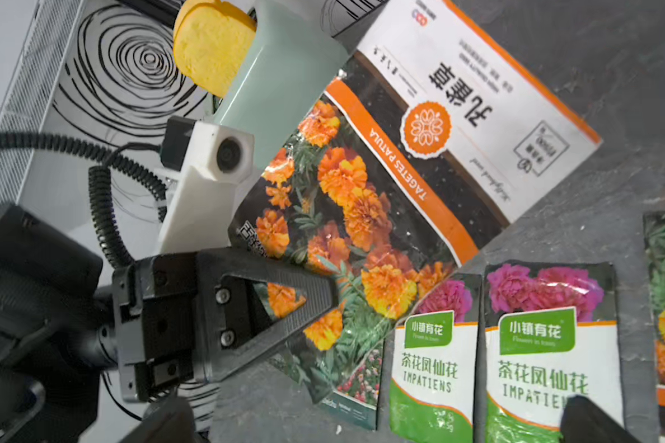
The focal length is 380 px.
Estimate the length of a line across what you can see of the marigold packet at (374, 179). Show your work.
Physical size ≈ 10.6 cm
Endpoints: (311, 111), (456, 268)
Size in pixels = √((456 − 311)² + (268 − 111)²) = 214 px
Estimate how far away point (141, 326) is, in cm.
18.4
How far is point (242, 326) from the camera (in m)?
0.21
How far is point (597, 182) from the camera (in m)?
0.30
